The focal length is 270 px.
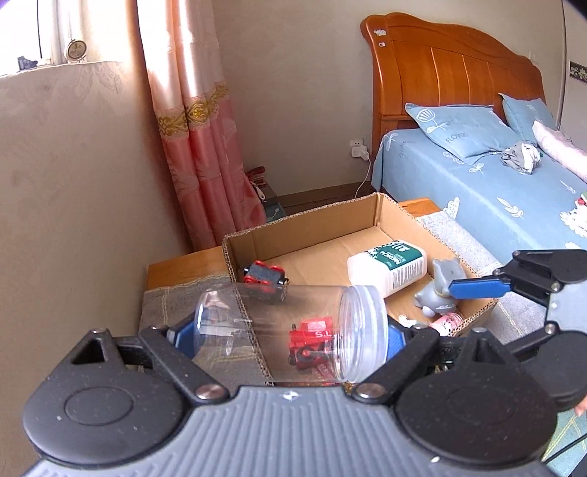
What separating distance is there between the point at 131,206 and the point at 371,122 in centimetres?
133.9

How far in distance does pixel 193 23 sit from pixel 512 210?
1020 mm

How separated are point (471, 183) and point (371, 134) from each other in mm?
766

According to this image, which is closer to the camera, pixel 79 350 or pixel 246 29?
pixel 79 350

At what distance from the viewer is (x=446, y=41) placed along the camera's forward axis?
100.6cm

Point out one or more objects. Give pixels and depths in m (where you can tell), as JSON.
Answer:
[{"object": "grey animal figurine", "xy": [440, 288], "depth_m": 0.251}, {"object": "clear plastic jar", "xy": [290, 330]}]

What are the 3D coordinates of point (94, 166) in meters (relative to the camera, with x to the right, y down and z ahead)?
(-0.268, -0.109, 0.295)

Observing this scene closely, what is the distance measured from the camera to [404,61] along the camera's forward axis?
1029mm

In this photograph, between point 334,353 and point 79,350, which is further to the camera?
point 334,353

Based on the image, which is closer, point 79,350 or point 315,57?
point 79,350

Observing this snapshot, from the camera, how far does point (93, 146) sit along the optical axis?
0.293 metres

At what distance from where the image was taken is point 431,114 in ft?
3.510

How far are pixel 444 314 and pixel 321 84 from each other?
126.2 cm

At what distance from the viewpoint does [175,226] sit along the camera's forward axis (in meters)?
0.691

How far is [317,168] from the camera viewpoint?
1464mm

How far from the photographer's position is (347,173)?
152.9cm

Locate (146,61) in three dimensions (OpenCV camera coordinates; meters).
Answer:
(-0.321, -0.415, 0.447)

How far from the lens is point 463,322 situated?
0.214 metres
